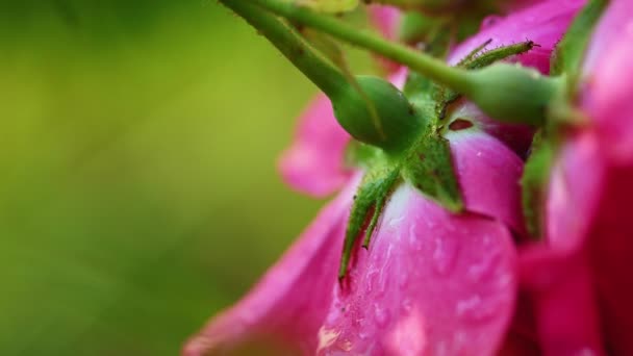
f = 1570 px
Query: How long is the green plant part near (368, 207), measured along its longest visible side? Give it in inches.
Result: 0.8 inches
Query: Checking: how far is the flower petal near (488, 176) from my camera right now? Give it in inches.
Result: 9.1 inches
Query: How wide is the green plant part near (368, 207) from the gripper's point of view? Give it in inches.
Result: 0.2 inches
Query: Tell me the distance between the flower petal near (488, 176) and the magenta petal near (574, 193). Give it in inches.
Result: 1.4 inches
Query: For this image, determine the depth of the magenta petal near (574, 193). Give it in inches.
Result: 7.7 inches
